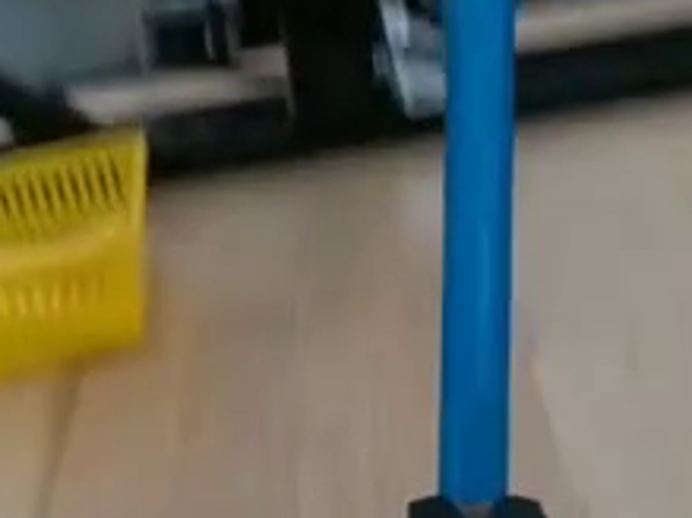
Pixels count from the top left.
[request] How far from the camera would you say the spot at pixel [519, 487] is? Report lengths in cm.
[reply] 33.8 cm
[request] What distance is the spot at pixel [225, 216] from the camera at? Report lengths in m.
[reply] 0.548 m
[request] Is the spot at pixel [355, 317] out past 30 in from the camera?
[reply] Nope
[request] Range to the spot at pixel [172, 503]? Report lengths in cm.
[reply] 36.0 cm
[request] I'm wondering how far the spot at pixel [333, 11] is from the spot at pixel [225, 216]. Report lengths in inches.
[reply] 4.8 in
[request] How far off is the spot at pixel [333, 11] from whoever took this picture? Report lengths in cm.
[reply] 55.6 cm
